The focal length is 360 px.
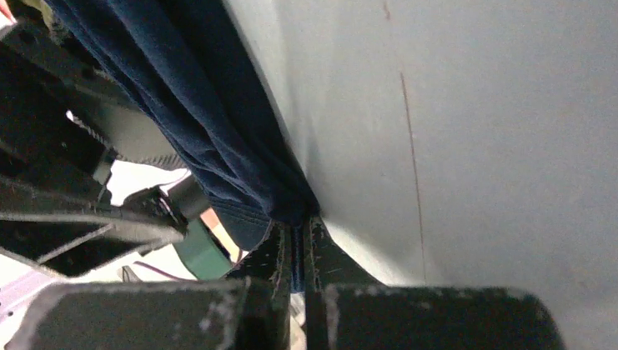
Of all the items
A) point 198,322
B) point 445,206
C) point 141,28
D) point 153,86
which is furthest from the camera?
point 153,86

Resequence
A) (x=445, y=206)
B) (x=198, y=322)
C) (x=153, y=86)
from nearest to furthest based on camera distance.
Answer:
(x=198, y=322) < (x=445, y=206) < (x=153, y=86)

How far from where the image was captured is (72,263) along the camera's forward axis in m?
0.20

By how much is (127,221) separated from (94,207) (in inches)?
0.67

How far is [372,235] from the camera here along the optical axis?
0.12 meters

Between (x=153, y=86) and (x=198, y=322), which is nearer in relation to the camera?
(x=198, y=322)

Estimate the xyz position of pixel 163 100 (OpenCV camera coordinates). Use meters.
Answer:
(-0.052, -0.027, 0.127)

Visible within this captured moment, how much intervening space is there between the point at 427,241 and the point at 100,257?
18.5 centimetres

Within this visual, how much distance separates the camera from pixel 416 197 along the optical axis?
0.08 meters

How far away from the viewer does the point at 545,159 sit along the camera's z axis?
0.148 feet

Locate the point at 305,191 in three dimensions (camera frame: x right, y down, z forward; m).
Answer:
(-0.001, 0.006, 0.138)

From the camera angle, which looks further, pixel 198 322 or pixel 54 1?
pixel 54 1

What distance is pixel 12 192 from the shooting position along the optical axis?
160 millimetres

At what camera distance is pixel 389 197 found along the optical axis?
0.289 ft

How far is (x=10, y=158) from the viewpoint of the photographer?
0.616 ft

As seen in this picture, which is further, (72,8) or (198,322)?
(72,8)

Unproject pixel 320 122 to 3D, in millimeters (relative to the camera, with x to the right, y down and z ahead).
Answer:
(3, -14, 95)

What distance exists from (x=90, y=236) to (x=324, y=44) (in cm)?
16.8

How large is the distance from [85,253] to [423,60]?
8.34 inches

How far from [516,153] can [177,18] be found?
0.10 metres

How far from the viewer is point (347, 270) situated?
0.09 m

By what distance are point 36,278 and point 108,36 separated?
470 millimetres

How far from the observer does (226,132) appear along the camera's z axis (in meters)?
0.12
